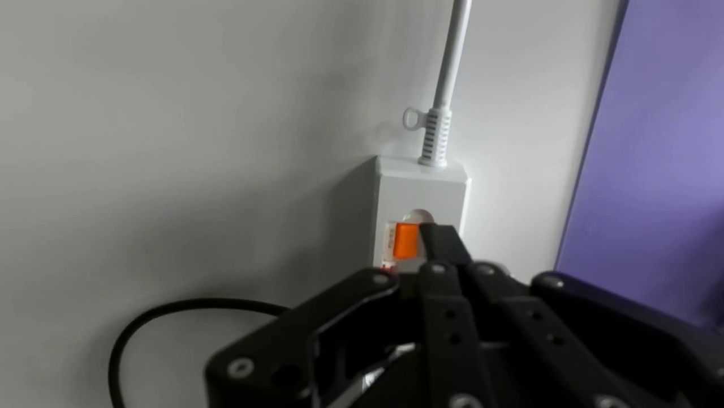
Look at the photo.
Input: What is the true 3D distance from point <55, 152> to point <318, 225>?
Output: 16.9 cm
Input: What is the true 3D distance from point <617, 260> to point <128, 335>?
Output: 33.7 cm
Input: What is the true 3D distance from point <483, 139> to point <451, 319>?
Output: 16.4 cm
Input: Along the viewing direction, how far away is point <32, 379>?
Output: 32.4 cm
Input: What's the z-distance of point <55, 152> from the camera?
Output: 25.8 cm
